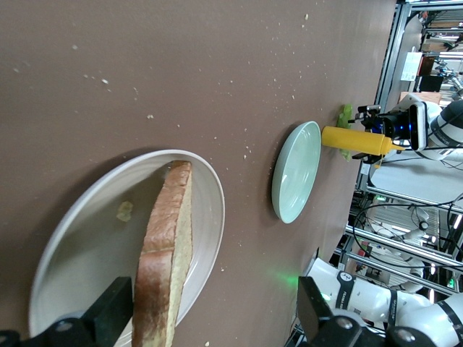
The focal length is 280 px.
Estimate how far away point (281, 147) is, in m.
0.489
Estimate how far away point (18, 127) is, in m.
0.158
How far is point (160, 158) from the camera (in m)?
0.232
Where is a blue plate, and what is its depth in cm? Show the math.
Location: (296, 166)
Endpoints: (282, 220), (308, 122)
Size in the image = √((308 - 282)² + (220 - 122)²) = 101 px
Actual size ≈ 19.0 cm
Distance from the camera = focal length × actual size / size in the image = 280 × 19.0 / 101 = 52.7 cm
